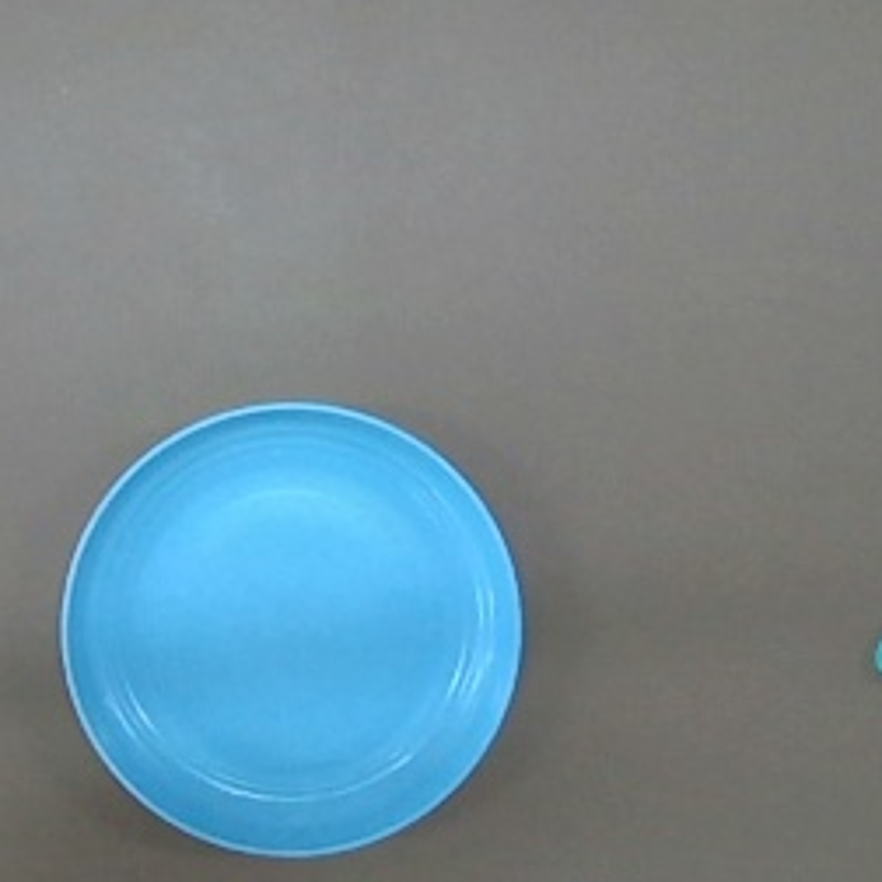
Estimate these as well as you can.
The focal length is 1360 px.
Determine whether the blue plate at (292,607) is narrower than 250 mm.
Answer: yes
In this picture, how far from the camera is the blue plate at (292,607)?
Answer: Somewhere near 603 mm.
